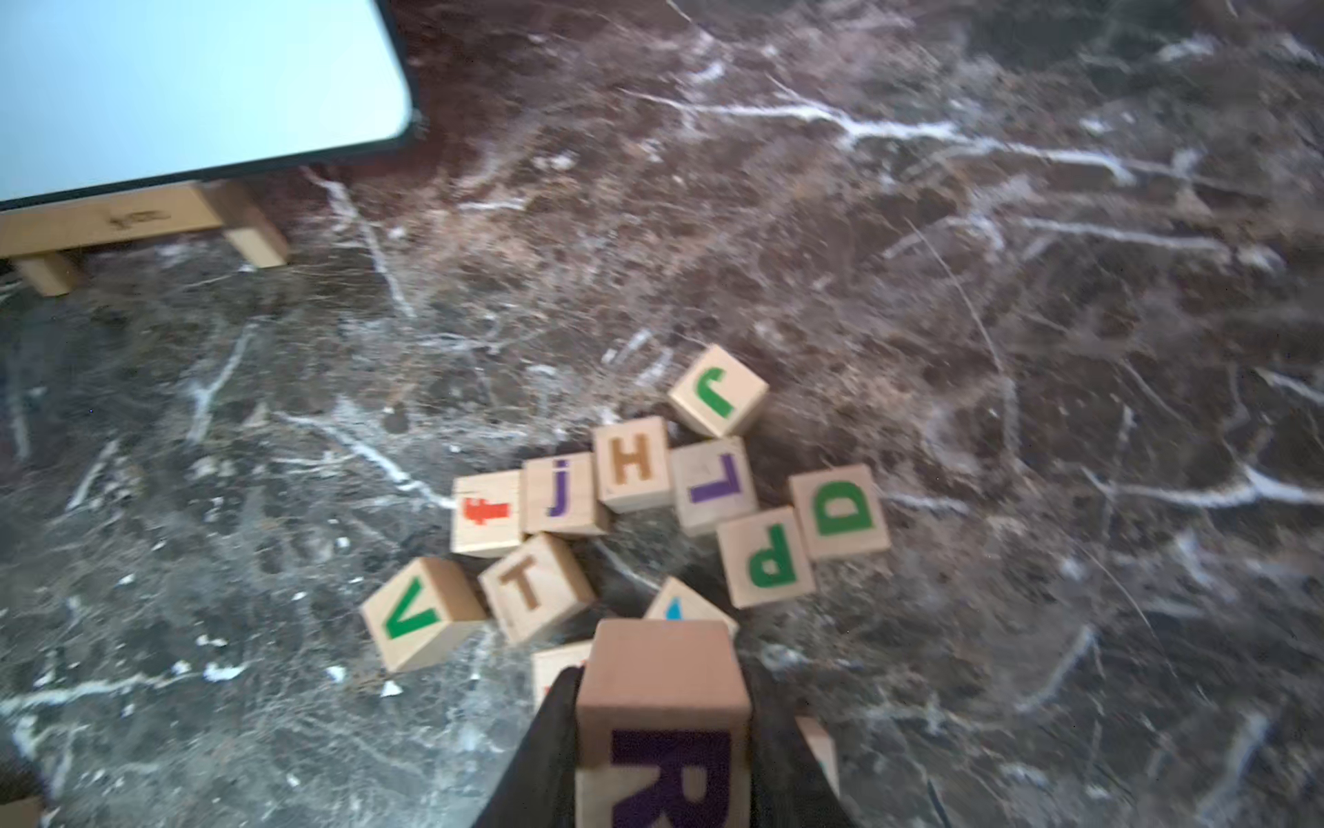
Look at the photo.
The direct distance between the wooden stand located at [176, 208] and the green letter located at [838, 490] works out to 345 millimeters.
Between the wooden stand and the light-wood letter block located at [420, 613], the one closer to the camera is the light-wood letter block.
